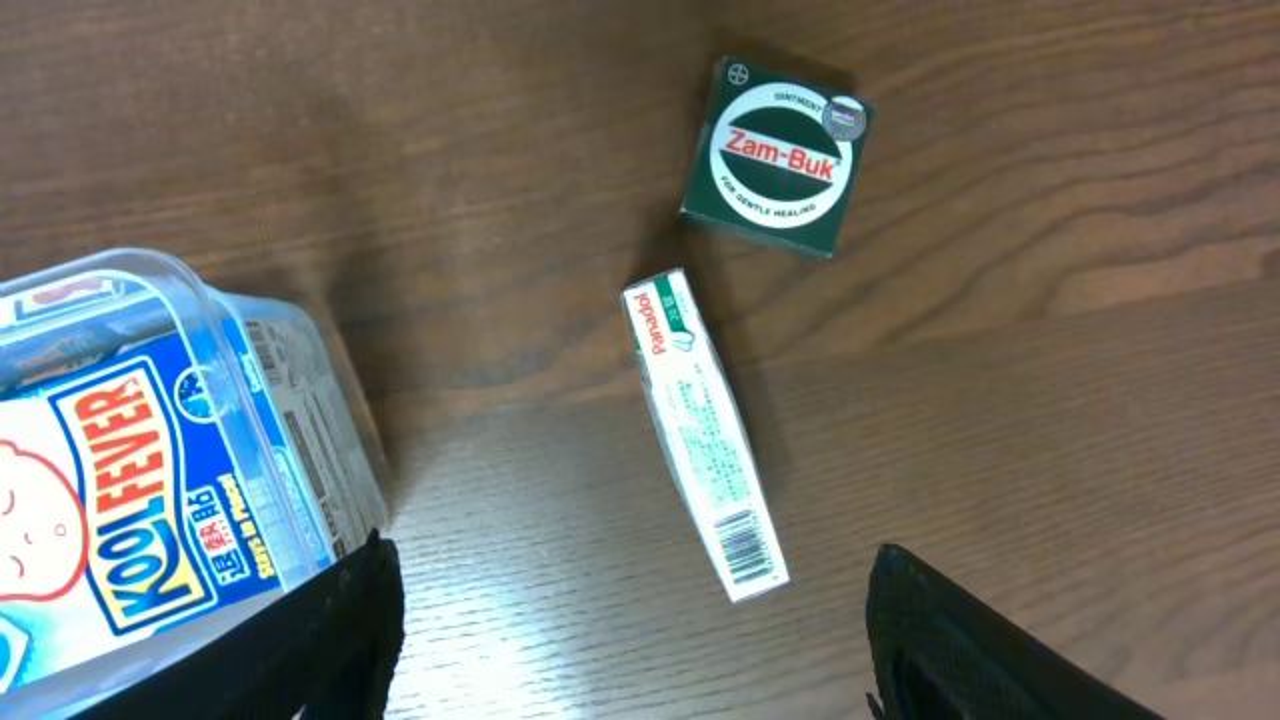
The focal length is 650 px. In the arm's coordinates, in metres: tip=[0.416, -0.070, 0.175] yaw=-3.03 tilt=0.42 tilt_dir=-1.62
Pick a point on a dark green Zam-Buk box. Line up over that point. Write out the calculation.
Dark green Zam-Buk box: at (785, 131)
Spot straight below the gripper: (605, 431)
Error right in the picture ~ 0.067 m
Error up in the picture ~ 0.120 m
Picture right, in the arm's axes = (cos(yaw), sin(yaw)) = (cos(-3.03), sin(-3.03)) = (-0.994, -0.111)
Picture up, in the arm's axes = (-sin(yaw), cos(yaw)) = (0.111, -0.994)
Move = error right * picture right + error up * picture up = 0.067 * (-0.994, -0.111) + 0.120 * (0.111, -0.994) = (-0.053, -0.127) m
Target = tip + move = (0.416, -0.070) + (-0.053, -0.127) = (0.363, -0.197) m
Length of the move = sqrt((-0.053)**2 + (-0.127)**2) = 0.138 m
Lined up already (within 0.02 m)? 0.138 >= 0.02, so no
